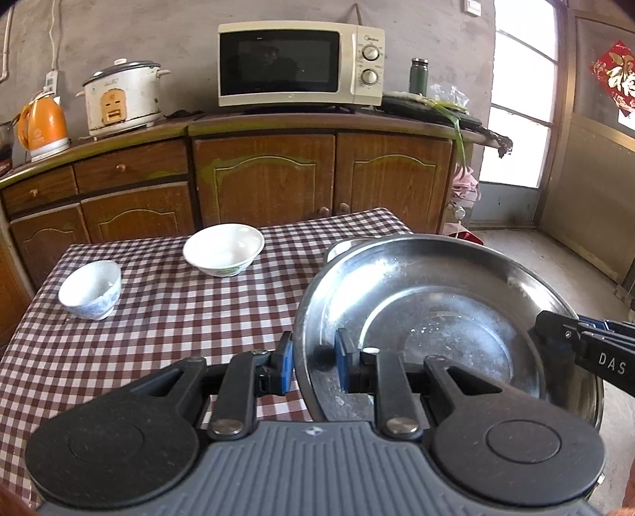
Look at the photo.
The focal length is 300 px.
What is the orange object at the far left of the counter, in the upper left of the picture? An orange kettle
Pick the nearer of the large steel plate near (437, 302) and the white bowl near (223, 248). large steel plate
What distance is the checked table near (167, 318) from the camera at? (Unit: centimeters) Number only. 43.3
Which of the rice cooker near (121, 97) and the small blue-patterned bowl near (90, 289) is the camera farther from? rice cooker
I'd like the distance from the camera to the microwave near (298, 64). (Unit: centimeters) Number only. 65.3
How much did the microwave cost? The photo doesn't show what the microwave cost, so I can't tell.
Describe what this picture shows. A black two-fingered gripper is in front of a table with a checked cloth, two bowls and a large round metal pan or tray, with a wooden kitchen counter holding appliances behind it.
